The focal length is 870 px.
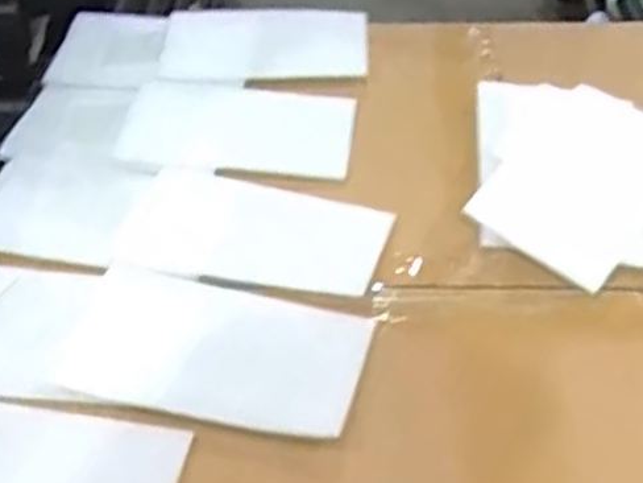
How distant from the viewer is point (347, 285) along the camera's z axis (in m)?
0.47

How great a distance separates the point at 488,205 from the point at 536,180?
3.4cm

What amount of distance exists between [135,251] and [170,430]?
116 mm

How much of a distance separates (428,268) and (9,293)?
0.22 metres

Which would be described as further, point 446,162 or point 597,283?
point 446,162

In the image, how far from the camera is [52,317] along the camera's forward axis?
433mm

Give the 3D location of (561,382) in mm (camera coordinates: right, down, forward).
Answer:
(112, 65, 407)

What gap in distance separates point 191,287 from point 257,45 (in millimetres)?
235

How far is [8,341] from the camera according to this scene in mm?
425

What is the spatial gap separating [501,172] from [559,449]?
0.16 m

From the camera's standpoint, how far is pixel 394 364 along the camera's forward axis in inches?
16.54

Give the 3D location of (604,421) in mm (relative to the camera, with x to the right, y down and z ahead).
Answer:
(126, 80, 392)

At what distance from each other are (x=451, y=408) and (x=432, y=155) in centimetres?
19.2

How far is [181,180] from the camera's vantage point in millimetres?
519

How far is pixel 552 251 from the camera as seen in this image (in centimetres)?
45.3

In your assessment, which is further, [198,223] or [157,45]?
[157,45]

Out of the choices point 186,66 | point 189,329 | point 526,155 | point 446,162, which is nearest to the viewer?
point 189,329

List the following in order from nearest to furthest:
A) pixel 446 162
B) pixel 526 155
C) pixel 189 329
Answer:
pixel 189 329
pixel 526 155
pixel 446 162

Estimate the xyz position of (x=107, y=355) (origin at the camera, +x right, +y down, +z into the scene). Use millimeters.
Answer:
(-105, 56, 424)

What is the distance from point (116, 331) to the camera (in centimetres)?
43.3

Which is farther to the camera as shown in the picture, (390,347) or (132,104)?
(132,104)

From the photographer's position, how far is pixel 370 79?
600 mm

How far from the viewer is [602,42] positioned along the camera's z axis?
663 millimetres
